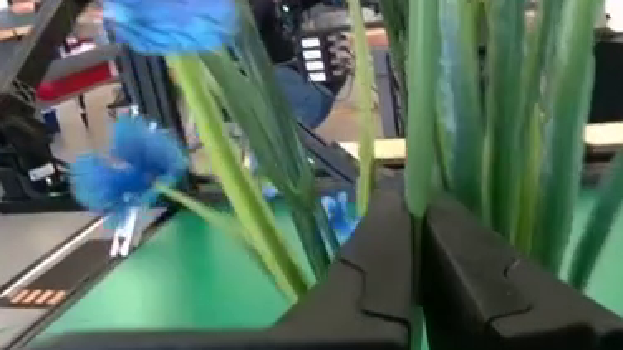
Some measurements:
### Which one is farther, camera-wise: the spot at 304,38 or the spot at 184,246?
The farther one is the spot at 304,38.

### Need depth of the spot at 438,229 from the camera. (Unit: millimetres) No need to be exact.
Estimated at 83 mm.

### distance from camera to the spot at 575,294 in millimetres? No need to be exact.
63 mm from the camera.

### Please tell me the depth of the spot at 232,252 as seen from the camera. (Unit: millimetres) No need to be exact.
It's roughly 529 mm from the lens.

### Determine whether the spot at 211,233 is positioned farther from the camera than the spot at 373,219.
Yes

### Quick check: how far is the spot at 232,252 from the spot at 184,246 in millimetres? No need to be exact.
I get 61 mm.

